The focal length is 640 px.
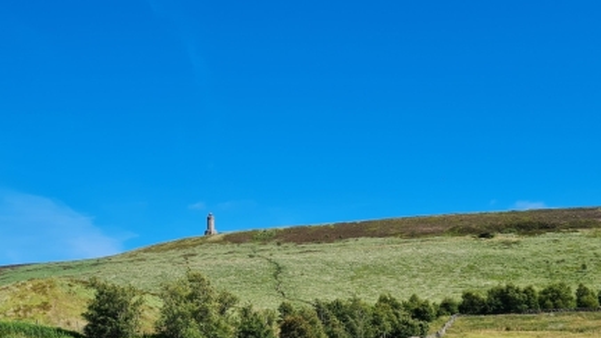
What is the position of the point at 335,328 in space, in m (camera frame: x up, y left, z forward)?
(-11.71, -2.51, 46.76)

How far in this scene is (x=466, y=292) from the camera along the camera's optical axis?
65846 millimetres

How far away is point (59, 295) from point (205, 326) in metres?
13.0

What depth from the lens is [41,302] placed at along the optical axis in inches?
1759

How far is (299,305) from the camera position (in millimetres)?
58636

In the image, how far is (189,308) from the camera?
42.1m

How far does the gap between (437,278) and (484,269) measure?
24.7 feet

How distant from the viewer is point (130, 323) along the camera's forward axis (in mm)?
38448

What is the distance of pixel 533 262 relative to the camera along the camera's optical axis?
275 ft

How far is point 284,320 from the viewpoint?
45.6 m

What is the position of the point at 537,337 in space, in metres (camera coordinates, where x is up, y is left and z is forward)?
(-12.20, -16.82, 48.02)

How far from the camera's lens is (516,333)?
167 ft

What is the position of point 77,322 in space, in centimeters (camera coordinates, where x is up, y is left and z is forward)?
(-1082, 1577, 4304)

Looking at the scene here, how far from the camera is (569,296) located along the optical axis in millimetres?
64539
